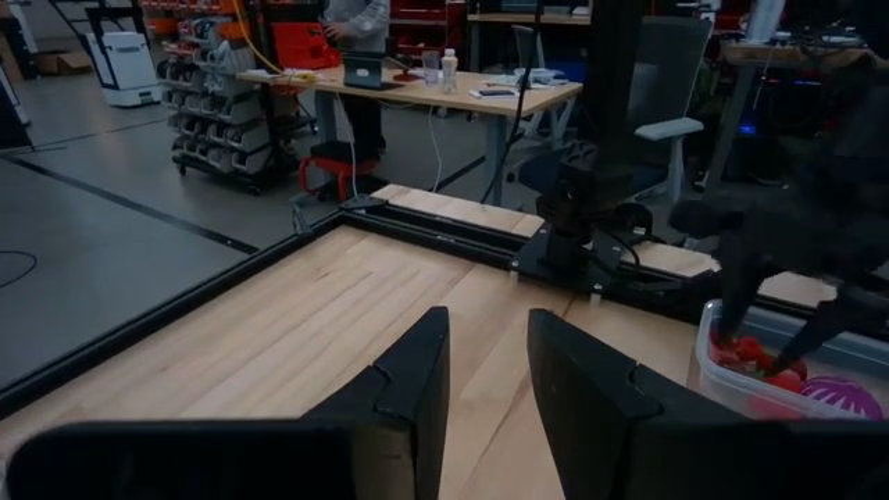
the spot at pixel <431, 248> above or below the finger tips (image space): above
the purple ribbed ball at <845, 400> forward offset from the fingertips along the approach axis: 21.0 centimetres
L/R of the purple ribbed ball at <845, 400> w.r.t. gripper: right
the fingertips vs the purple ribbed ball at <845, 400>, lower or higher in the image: higher
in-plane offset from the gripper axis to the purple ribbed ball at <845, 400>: right: 31.9 centimetres; down: 18.5 centimetres
